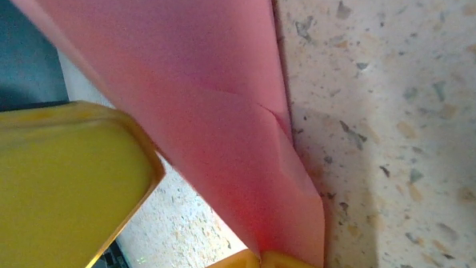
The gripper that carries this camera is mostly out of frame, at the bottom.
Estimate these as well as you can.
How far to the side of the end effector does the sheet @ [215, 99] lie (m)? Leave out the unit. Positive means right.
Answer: -0.011
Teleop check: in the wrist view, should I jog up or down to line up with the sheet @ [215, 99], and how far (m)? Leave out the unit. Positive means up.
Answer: 0.051
